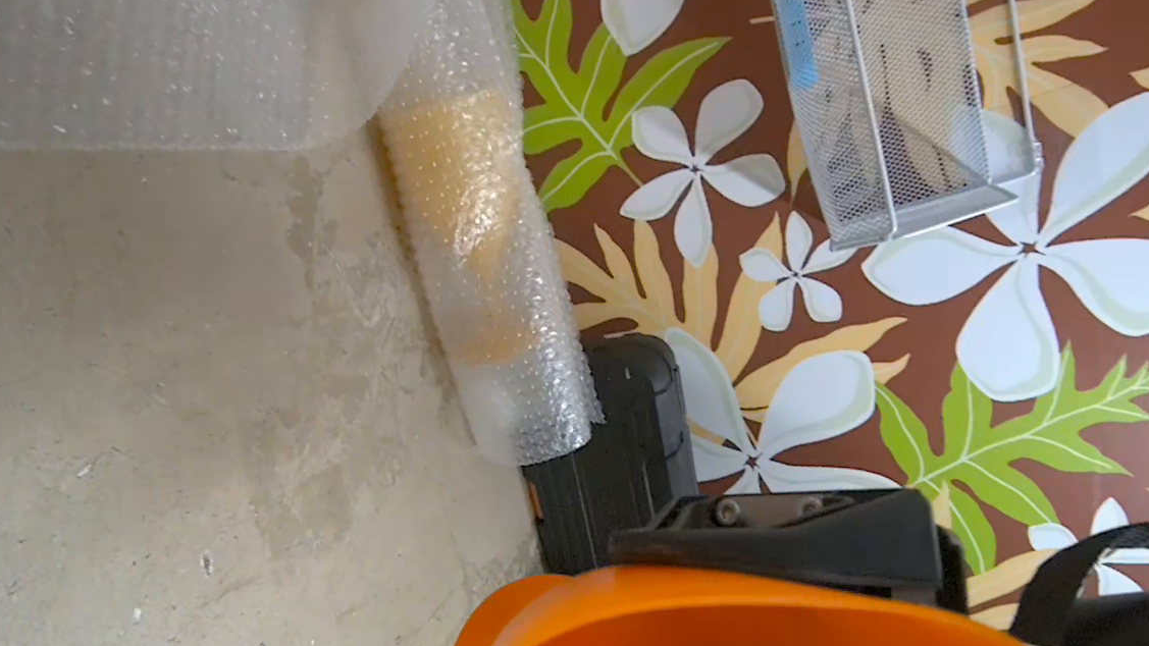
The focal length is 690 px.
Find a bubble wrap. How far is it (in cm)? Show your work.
Position in the image: (454, 121)
Edges: (408, 237), (541, 207)
Size in pixels = √((541 - 408)² + (237 - 207)²) = 136 px
Real size ≈ 9.3 cm
Depth = focal length · real size / size in pixels = 690 · 9.3 / 136 = 47.2 cm
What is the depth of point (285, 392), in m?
0.37
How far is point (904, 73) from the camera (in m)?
0.54
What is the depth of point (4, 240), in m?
0.25
